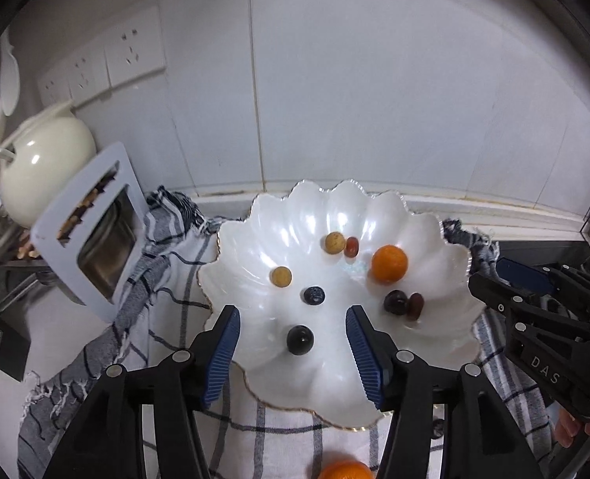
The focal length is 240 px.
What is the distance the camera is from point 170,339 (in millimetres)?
227

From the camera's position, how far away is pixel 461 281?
22.1cm

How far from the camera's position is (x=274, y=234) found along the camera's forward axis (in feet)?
0.966

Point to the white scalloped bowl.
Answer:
[256,233]

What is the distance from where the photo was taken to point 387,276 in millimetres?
265

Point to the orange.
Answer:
(345, 477)

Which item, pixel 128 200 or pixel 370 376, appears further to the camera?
pixel 128 200

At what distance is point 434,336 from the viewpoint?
0.692 ft

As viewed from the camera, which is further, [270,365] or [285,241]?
[285,241]

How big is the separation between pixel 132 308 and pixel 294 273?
206 millimetres

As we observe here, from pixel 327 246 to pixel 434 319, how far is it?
0.521ft

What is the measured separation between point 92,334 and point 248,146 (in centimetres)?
33.9

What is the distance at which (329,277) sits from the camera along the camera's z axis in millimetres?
286

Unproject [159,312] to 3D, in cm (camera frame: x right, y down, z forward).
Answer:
(-15.8, 8.4, 24.1)

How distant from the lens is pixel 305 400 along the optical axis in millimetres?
154

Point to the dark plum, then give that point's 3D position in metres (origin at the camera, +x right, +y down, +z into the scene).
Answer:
(300, 339), at (0.005, 0.092, 0.209)

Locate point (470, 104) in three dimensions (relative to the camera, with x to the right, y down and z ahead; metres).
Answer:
(0.247, -0.194, 0.234)

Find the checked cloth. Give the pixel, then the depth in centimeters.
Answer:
(170, 296), 25.8 centimeters

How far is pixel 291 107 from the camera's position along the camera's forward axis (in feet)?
0.862

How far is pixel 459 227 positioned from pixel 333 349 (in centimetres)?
27.7

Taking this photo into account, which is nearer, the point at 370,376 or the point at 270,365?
the point at 370,376
